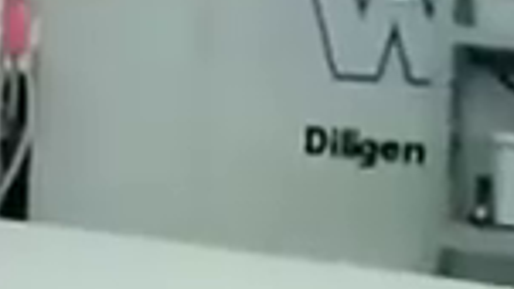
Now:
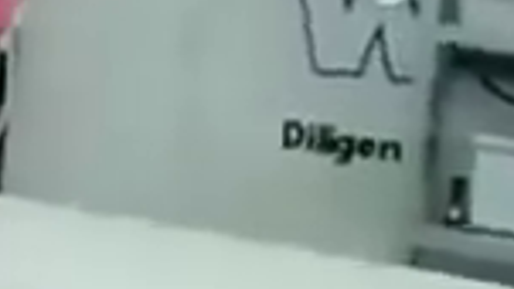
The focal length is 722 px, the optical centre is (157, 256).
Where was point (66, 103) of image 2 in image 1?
[88, 121]
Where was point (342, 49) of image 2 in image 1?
[359, 53]
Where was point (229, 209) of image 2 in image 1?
[256, 219]
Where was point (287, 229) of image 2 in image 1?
[314, 236]
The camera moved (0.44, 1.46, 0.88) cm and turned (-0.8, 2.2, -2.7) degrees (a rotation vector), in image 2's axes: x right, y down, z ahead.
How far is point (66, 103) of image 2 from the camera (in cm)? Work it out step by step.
Same point in image 1: (88, 121)
Lens distortion: small
With the camera's turn undone = (88, 121) rotated by (0.8, -2.2, 2.7) degrees = (66, 106)
Shift in y = 106 - 103 = 3 px, too small to triangulate
Estimated depth ≈ 293.9 cm
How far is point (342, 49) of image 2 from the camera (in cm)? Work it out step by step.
Same point in image 1: (359, 53)
Lens distortion: too large to triangulate
Estimated depth ≈ 252.0 cm
